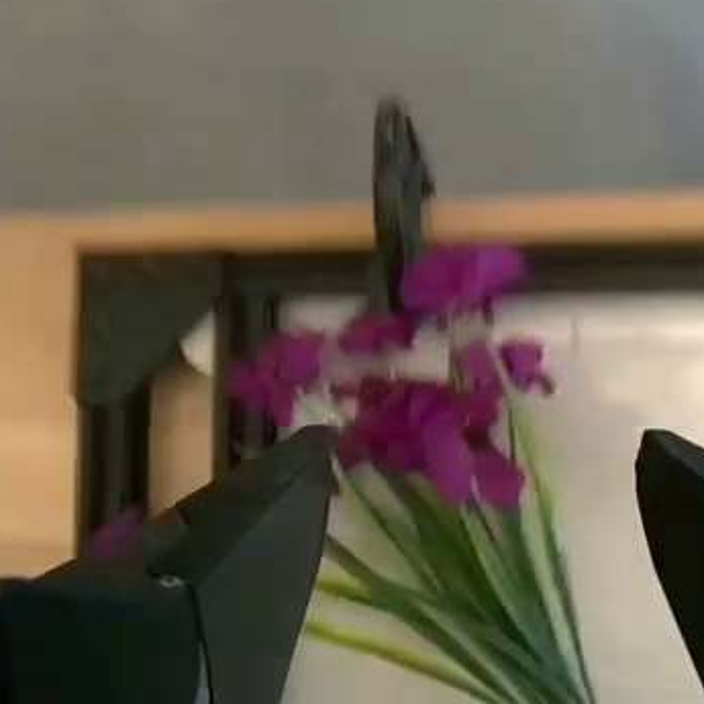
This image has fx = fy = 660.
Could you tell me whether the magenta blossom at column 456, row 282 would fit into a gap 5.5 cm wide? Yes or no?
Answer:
yes
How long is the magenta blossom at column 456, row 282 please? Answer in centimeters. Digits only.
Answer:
4.4
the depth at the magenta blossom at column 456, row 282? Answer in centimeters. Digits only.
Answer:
24.2
